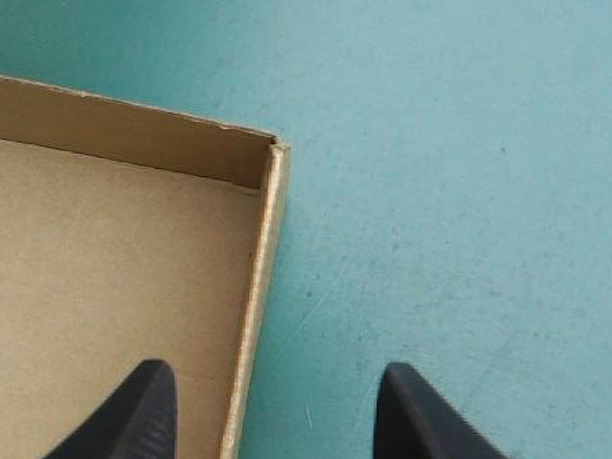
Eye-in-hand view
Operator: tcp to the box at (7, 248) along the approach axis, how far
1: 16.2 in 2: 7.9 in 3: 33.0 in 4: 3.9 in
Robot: 2
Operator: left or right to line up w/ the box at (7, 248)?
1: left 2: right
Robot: 1
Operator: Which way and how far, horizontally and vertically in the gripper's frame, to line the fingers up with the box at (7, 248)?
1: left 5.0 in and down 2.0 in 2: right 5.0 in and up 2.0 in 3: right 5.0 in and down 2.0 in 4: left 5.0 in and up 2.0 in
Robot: 1
